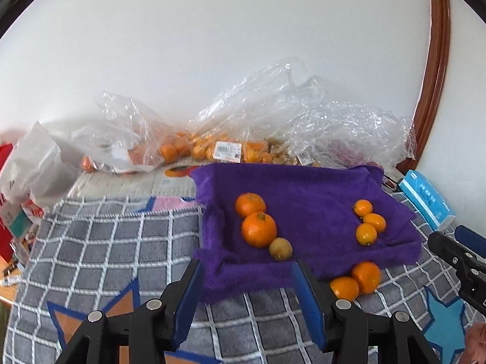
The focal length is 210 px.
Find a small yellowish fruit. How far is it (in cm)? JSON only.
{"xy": [280, 248], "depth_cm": 23.2}
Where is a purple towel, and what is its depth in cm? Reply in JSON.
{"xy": [306, 196], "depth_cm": 35.3}
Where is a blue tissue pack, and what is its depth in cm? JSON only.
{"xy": [425, 200], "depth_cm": 34.8}
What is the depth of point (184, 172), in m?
0.37
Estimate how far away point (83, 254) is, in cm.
20.4
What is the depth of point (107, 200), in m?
0.28
